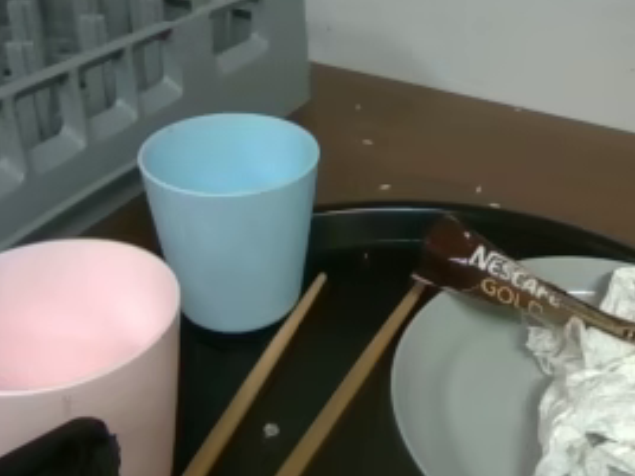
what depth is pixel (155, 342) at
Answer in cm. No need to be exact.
27
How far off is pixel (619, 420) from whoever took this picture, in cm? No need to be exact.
32
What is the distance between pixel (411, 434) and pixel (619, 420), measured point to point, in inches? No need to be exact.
4
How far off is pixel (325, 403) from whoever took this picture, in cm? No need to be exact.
34
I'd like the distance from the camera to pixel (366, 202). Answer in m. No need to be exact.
0.45
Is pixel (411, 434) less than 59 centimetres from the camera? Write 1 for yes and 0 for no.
1
